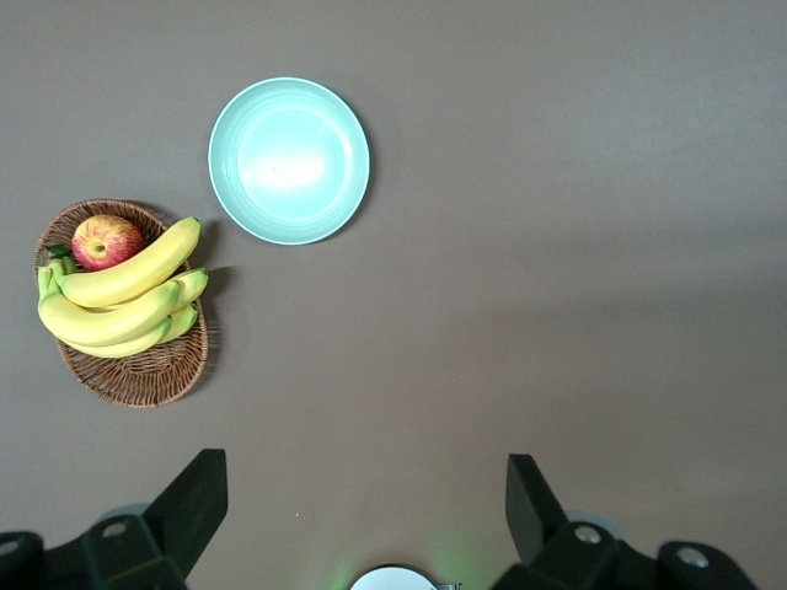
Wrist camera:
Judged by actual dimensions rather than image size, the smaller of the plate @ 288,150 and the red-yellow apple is the red-yellow apple.
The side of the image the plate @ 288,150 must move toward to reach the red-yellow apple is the left.
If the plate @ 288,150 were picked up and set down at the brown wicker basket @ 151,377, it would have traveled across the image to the left.
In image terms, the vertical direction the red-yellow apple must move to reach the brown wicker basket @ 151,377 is down.
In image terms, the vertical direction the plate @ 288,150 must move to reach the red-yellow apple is down.
